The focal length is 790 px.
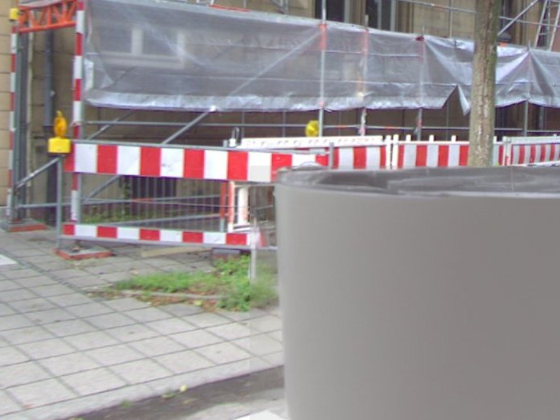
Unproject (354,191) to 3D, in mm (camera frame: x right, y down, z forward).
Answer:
(1128, -285, 12182)

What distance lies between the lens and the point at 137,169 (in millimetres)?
7202

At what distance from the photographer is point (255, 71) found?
28.0 ft

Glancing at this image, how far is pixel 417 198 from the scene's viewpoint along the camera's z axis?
10.6 m

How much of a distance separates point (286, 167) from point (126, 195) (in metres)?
3.08

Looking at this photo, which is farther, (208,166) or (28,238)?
(28,238)

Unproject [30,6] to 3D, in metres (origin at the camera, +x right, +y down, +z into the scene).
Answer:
(-2.57, -2.02, 8.01)

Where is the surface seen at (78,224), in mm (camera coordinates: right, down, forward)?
(-2235, 149, 8871)

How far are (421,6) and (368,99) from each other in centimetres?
401

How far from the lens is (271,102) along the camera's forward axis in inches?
344

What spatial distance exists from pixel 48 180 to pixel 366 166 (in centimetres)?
351

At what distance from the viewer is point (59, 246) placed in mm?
7643

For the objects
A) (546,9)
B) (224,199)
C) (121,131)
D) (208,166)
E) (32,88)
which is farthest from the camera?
(546,9)

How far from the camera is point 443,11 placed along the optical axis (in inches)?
526

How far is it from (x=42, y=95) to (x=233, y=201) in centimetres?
292

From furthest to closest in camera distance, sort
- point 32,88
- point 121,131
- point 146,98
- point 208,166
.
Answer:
point 121,131 > point 32,88 > point 146,98 > point 208,166

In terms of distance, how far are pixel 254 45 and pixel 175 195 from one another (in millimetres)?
2451

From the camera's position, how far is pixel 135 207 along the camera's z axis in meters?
9.69

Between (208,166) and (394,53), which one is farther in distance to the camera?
(394,53)

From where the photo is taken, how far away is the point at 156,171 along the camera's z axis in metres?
7.20

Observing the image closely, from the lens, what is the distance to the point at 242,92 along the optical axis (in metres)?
8.46

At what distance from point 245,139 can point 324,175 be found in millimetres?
3670

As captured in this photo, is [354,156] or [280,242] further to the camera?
[354,156]
